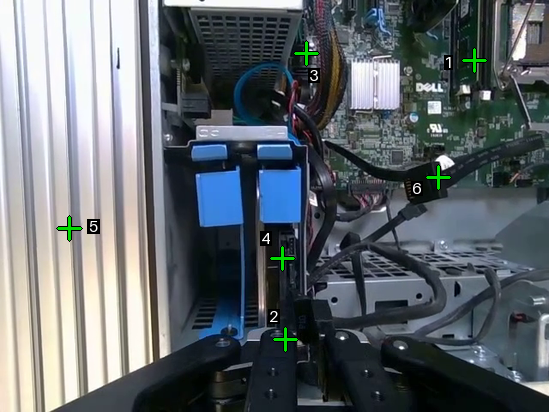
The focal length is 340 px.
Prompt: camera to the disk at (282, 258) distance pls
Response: 0.174 m.

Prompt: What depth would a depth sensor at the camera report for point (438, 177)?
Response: 0.122 m.

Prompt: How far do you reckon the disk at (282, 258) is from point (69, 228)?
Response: 0.233 m.

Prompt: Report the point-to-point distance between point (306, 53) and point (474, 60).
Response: 0.141 m.

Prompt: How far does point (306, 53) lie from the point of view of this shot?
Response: 0.291 m.

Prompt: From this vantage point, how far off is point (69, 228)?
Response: 0.307 m.

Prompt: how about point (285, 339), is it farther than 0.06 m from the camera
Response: Yep.

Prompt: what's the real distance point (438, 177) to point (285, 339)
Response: 0.078 m.

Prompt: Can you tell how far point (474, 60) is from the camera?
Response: 0.280 m.

